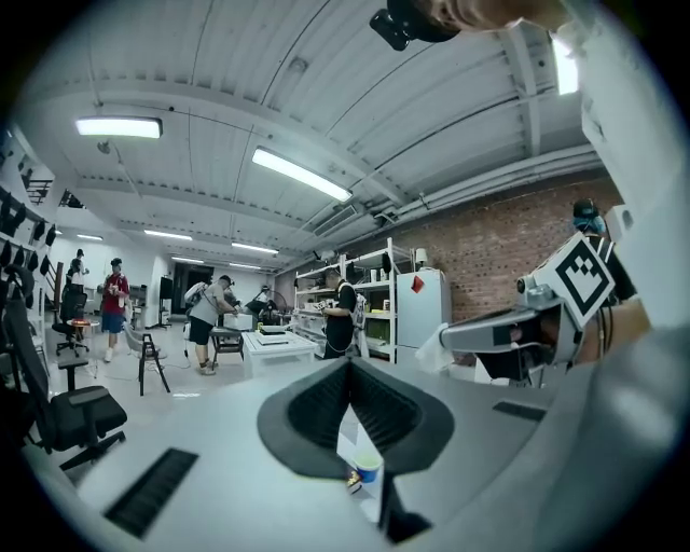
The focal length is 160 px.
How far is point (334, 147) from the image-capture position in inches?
58.78

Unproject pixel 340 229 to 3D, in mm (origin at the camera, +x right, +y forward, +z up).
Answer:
(-103, 3024, 923)

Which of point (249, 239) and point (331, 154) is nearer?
point (331, 154)

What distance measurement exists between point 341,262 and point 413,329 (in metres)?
1.575

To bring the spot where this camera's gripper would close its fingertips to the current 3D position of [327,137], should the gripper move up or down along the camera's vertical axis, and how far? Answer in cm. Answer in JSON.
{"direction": "up", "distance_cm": 157.8}

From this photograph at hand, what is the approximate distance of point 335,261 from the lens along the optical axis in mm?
3250

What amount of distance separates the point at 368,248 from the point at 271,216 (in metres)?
2.023

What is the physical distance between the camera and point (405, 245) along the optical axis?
100.86 inches

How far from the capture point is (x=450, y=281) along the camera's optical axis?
6.430 feet

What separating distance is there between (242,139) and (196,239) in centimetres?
366.2

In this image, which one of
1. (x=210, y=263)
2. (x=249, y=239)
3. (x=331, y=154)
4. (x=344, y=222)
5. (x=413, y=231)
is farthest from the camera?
(x=210, y=263)

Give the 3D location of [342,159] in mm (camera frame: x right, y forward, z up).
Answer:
(-36, 1547, 1295)

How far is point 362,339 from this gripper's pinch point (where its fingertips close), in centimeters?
185.8

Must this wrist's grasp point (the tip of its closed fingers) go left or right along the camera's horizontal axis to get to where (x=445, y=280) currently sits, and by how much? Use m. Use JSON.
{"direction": "right", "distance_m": 1.156}

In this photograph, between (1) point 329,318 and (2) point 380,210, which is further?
(2) point 380,210

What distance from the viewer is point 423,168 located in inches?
71.35

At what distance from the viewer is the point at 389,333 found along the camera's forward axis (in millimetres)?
2133

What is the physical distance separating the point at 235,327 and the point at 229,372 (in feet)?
2.443

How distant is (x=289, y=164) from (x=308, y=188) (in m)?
0.945

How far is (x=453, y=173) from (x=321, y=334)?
136.44 inches

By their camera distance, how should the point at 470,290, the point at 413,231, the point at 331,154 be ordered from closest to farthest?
the point at 331,154, the point at 470,290, the point at 413,231

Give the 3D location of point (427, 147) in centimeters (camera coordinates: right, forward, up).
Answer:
(94.9, 147.0, 151.4)

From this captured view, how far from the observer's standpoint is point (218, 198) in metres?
2.292

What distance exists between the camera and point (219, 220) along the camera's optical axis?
3.052 metres

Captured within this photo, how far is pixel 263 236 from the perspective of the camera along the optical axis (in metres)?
4.119

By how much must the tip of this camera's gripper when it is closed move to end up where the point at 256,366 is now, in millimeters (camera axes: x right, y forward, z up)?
(-702, 968, -636)

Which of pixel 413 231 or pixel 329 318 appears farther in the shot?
pixel 413 231
